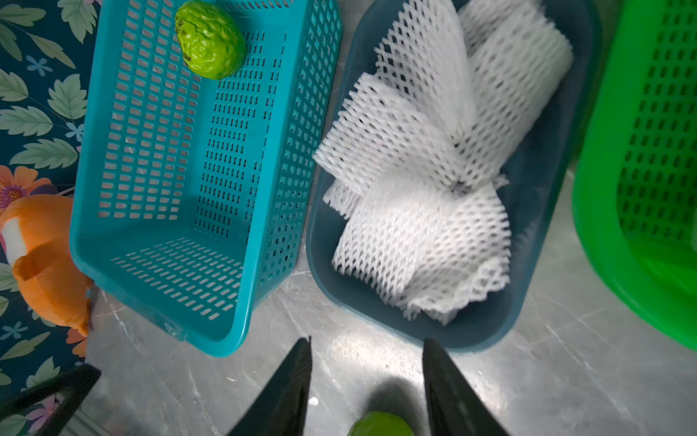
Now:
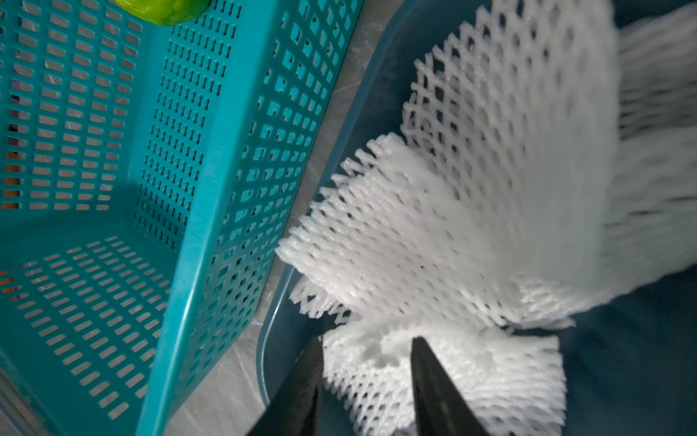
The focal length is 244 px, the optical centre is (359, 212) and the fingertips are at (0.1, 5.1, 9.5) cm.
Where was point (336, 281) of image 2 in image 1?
[350, 173]
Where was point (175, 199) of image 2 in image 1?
[227, 197]
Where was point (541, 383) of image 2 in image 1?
[491, 216]
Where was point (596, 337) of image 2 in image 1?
[518, 204]
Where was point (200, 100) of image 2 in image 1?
[241, 123]
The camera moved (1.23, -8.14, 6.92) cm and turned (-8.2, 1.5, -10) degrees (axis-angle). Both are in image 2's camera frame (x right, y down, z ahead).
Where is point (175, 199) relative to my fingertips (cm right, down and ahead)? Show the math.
In image 1: (227, 197)
Lens distortion: small
Without the rotation = (227, 197) rotated by (8.2, -1.5, 10) degrees = (223, 137)
Shift in y = 137 − 199 = -62 px
Pixels from centre = 137 − 212 = -75 px
Depth = (focal length × move down − pixels from centre × move ahead) / shift = (244 × (-8.14) − (-75) × 6.92) / (-62) = (-1986.16 − (-519)) / (-62) = -1467.16 / (-62) = 23.7 cm
Right of the camera = (x − centre x) × depth / focal length = (175 − 359) × 23.7 / 244 = -17.9 cm
Down from the camera = (y − centre y) × depth / focal length = (199 − 212) × 23.7 / 244 = -1.3 cm
Offset = (right, down, depth) − fingertips = (-17.9, -1.3, 23.7) − (0.1, 5.1, 9.5) = (-18.0, -6.4, 14.2) cm
Between the fingers? no
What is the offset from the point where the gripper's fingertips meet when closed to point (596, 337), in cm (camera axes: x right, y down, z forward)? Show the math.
In image 1: (518, 204)
Lens distortion: small
Without the rotation = (518, 204) rotated by (8.2, -1.5, 10) degrees = (512, 196)
Shift in y = 196 − 337 = -141 px
Pixels from centre = 196 − 212 = -16 px
Depth = (focal length × move down − pixels from centre × move ahead) / shift = (244 × (-8.14) − (-16) × 6.92) / (-141) = (-1986.16 − (-110.72)) / (-141) = -1875.44 / (-141) = 13.3 cm
Right of the camera ≈ 12.9 cm
Down from the camera ≈ 6.4 cm
Offset = (right, down, depth) − fingertips = (12.9, 6.4, 13.3) − (0.1, 5.1, 9.5) = (12.8, 1.3, 3.8) cm
Between the fingers? no
